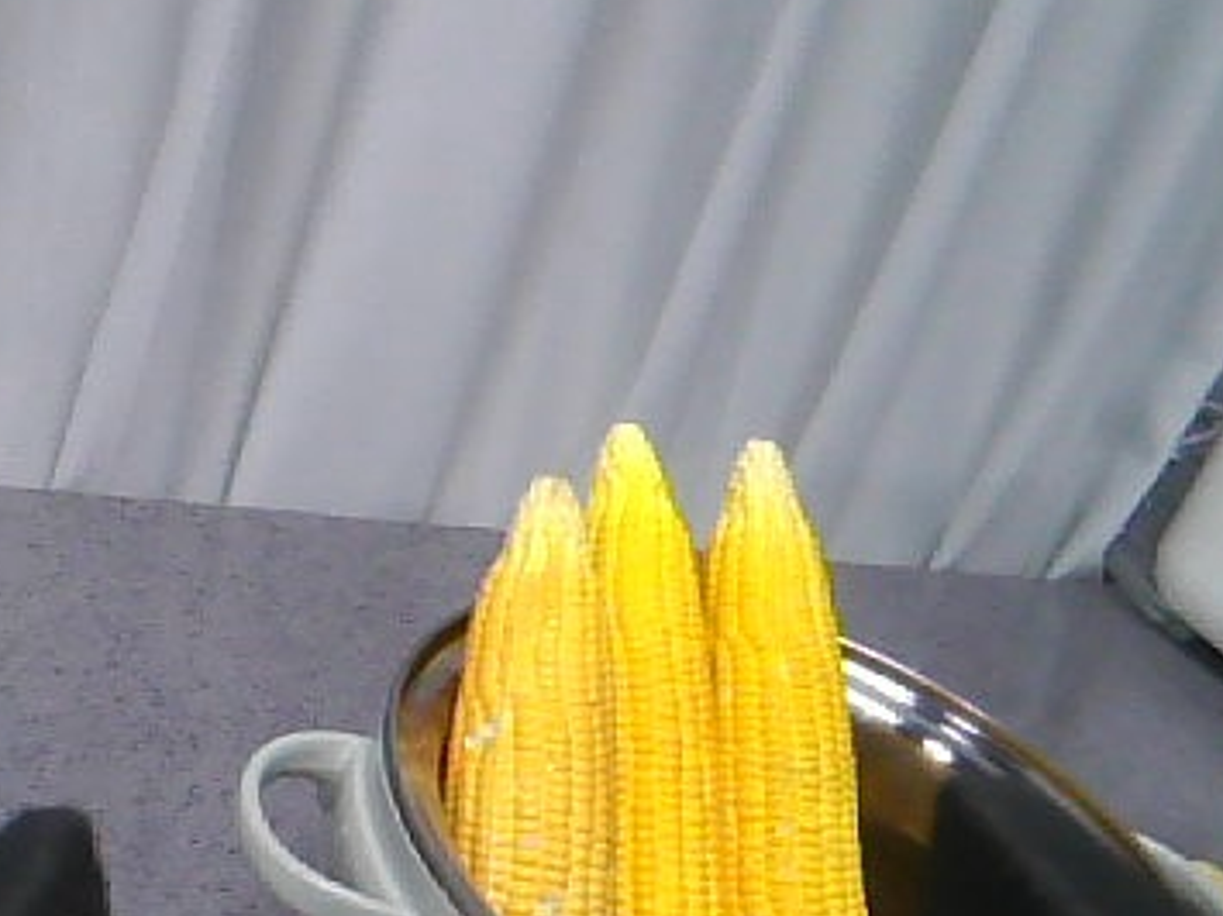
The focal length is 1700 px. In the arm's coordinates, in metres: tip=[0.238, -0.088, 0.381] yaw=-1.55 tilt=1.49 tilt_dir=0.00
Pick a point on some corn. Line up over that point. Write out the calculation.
Corn: pixel (769, 587)
Where the gripper would land: below the picture
Gap right in the picture ≈ 0.136 m
Gap up in the picture ≈ 0.367 m
Picture right, in the arm's axes = (cos(yaw), sin(yaw)) = (cos(-1.55), sin(-1.55)) = (0.021, -1.000)
Picture up, in the arm's axes = (-sin(yaw), cos(yaw)) = (1.000, 0.021)
Move = gap right * picture right + gap up * picture up = 0.136 * (0.021, -1.000) + 0.367 * (1.000, 0.021) = (0.370, -0.128) m
Target = tip + move = (0.238, -0.088) + (0.370, -0.128) = (0.608, -0.216) m
Length of the move = sqrt(0.370^2 + (-0.128)^2) = 0.392 m
Lined up before moving (within 0.02 m)? 0.392 >= 0.02, so no
